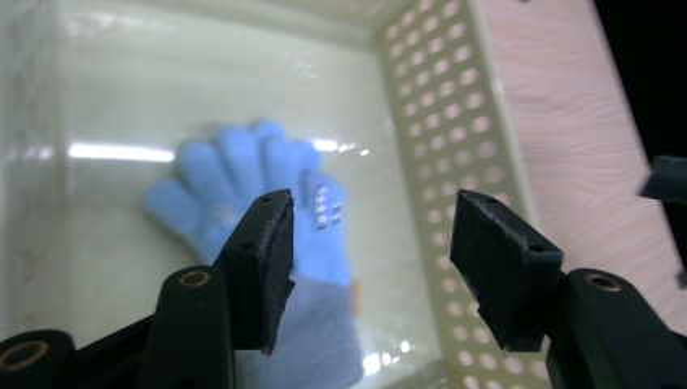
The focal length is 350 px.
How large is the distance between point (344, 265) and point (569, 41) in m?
0.510

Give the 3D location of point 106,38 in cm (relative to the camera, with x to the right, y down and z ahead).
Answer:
(-11.5, -7.6, 16.8)

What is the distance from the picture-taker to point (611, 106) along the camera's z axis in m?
0.527

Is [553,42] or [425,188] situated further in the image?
[553,42]

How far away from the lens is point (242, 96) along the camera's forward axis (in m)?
0.200

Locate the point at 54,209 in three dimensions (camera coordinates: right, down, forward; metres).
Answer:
(-0.120, 0.006, 0.144)

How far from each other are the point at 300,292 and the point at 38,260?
10.7cm

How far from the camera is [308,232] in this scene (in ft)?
0.587

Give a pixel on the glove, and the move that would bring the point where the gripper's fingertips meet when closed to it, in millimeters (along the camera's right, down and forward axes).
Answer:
(261, 172), offset (-52, -19, 66)

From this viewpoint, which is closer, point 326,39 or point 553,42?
point 326,39

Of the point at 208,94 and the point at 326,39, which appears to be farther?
the point at 326,39

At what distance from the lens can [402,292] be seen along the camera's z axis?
23.1cm

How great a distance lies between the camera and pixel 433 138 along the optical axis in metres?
0.230

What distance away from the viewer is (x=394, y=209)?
0.243 m

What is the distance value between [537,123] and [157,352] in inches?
16.74

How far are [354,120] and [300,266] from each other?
0.115m

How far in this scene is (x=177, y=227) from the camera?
0.508 ft

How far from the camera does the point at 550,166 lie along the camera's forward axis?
0.381 metres
